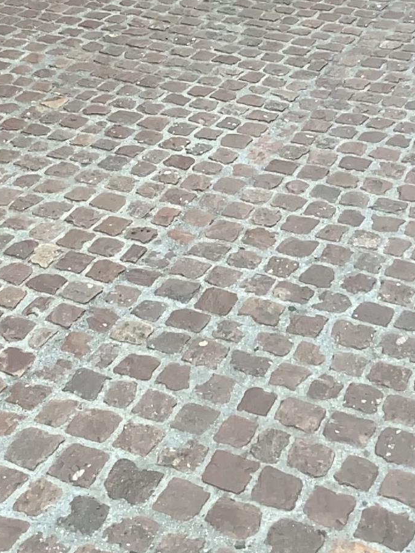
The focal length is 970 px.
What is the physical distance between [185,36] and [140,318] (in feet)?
6.48

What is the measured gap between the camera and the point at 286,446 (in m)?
2.16

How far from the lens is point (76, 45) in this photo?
13.5 ft

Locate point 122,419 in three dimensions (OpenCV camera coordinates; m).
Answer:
(-0.19, 0.32, 2.26)

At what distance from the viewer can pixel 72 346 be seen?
2.49 metres

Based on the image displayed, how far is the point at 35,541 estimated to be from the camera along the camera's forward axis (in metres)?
1.97

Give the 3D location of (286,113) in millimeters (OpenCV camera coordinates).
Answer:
(289, -598, 3517)

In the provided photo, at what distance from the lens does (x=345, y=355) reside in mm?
2397

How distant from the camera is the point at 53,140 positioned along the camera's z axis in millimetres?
3389

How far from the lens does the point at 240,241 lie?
284cm

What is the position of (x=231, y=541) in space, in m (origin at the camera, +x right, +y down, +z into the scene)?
(0.05, 0.52, 1.94)

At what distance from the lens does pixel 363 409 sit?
7.34 ft

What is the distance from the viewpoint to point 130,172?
3.19 meters
